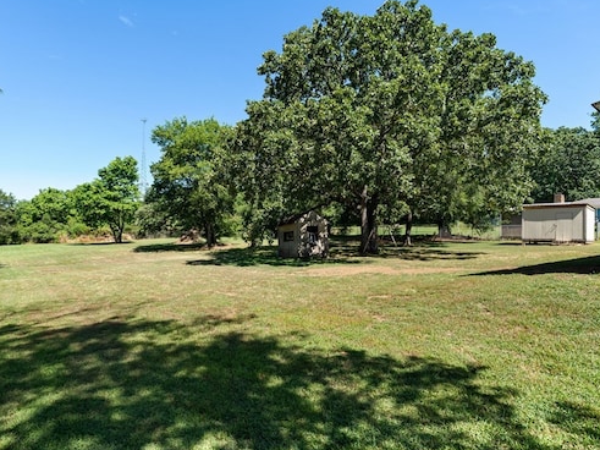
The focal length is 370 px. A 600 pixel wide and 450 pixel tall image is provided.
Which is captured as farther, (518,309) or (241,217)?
(241,217)

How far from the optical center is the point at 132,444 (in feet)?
8.41

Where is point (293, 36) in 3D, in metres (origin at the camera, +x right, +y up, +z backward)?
(-0.40, 9.79, -19.51)

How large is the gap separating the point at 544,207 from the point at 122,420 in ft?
97.8

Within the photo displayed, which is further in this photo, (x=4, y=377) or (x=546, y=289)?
(x=546, y=289)

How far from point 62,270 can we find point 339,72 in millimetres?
15581

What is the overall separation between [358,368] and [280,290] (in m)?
5.27

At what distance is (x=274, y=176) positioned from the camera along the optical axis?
16.9m

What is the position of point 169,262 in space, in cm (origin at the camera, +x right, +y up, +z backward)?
(-670, -189, -1838)

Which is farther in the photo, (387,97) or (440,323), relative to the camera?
(387,97)

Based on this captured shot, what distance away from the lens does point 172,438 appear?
105 inches

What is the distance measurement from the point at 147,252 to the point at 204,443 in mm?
26845

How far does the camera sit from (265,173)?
16.7m

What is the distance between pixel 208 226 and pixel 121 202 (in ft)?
63.4

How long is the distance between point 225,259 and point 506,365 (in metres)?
16.4

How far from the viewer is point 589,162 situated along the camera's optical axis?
154 feet

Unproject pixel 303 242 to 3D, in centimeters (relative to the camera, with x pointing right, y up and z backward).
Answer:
(11, -93, -1968)

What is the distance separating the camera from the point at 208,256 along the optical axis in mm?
22548

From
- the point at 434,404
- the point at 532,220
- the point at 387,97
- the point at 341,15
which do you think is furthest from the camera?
the point at 532,220

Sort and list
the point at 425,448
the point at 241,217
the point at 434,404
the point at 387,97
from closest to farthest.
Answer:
the point at 425,448 < the point at 434,404 < the point at 387,97 < the point at 241,217

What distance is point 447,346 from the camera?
4.70 m

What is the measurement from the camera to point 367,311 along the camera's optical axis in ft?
21.8

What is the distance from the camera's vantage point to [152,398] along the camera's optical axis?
3291 millimetres
